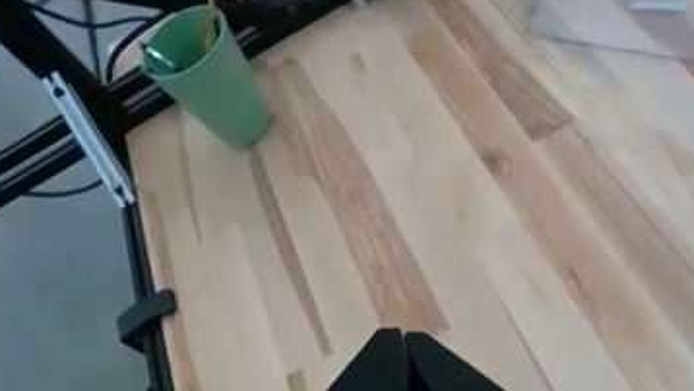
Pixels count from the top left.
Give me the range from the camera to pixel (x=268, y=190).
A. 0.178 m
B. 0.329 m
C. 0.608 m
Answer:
C. 0.608 m
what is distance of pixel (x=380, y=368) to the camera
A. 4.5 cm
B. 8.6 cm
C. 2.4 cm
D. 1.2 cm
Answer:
B. 8.6 cm
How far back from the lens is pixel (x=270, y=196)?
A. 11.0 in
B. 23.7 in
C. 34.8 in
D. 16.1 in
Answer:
B. 23.7 in
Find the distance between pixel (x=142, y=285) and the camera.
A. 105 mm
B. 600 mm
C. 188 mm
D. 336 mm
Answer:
B. 600 mm
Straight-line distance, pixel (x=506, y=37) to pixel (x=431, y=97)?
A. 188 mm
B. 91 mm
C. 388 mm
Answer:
B. 91 mm
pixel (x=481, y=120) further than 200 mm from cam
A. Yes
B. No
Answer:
A. Yes
